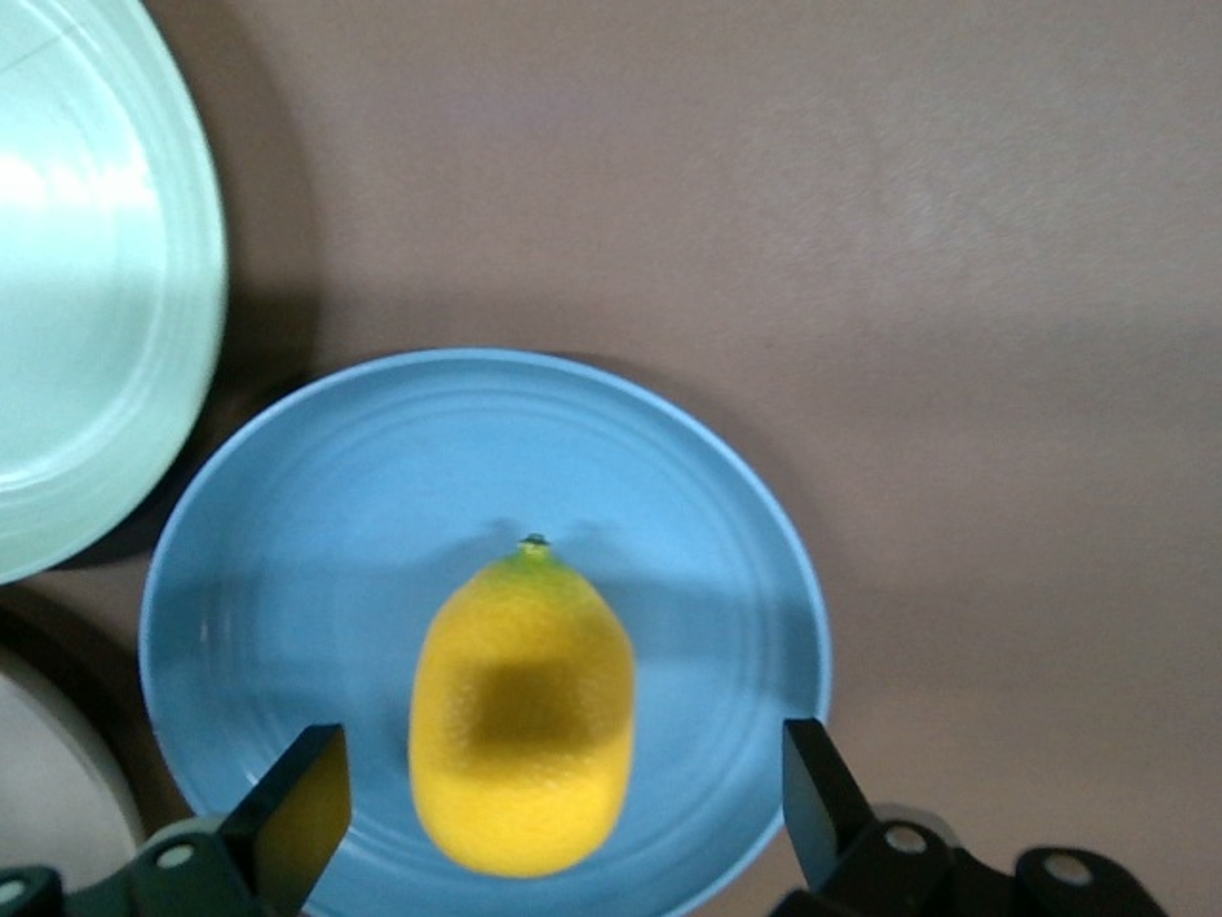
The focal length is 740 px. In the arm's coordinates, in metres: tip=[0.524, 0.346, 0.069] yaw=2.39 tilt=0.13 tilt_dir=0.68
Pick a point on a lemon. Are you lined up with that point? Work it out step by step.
Lemon: pixel (522, 717)
Where the gripper would land: (570, 701)
Offset right in the picture ≈ -0.011 m
Offset up in the picture ≈ -0.002 m
Picture right, in the arm's axes = (cos(yaw), sin(yaw)) = (cos(2.39), sin(2.39)) = (-0.731, 0.683)
Picture up, in the arm's axes = (-sin(yaw), cos(yaw)) = (-0.683, -0.731)
Move = offset right × picture right + offset up × picture up = -0.011 × (-0.731, 0.683) + (-0.002) × (-0.683, -0.731) = (0.009, -0.006) m
Target = tip + move = (0.524, 0.346) + (0.009, -0.006) = (0.533, 0.340) m
Distance to move = √(0.009² + (-0.006)²) = 0.011 m
Lined up (within 0.02 m)? 0.011 < 0.02, so yes
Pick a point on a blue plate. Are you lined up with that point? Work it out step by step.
Blue plate: pixel (287, 574)
Where the gripper would land: (570, 701)
Offset right in the picture ≈ -0.087 m
Offset up in the picture ≈ 0.014 m
Picture right, in the arm's axes = (cos(yaw), sin(yaw)) = (cos(2.39), sin(2.39)) = (-0.731, 0.683)
Picture up, in the arm's axes = (-sin(yaw), cos(yaw)) = (-0.683, -0.731)
Move = offset right × picture right + offset up × picture up = -0.087 × (-0.731, 0.683) + 0.014 × (-0.683, -0.731) = (0.054, -0.070) m
Target = tip + move = (0.524, 0.346) + (0.054, -0.070) = (0.578, 0.276) m
Distance to move = √(0.054² + (-0.070)²) = 0.088 m
Lined up (within 0.02 m)? 0.088 ≥ 0.02, so no
